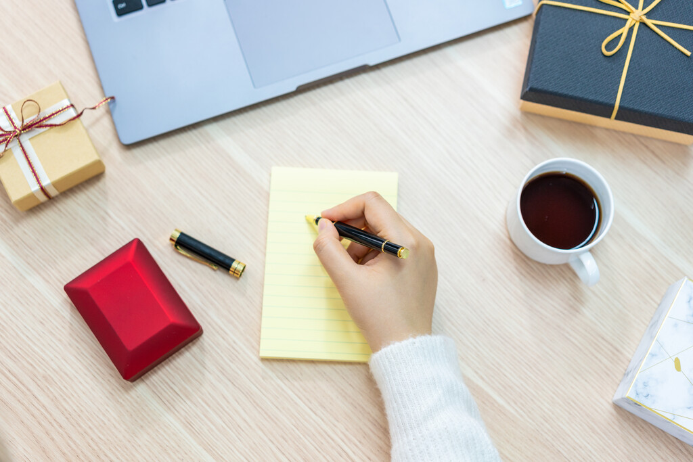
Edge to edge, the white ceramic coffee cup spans 82 mm.
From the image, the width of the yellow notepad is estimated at 97 mm.
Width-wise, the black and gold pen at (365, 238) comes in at 10 mm.
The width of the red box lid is 70 mm.
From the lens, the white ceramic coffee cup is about 511 mm away.
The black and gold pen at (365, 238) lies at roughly 509 mm from the camera.
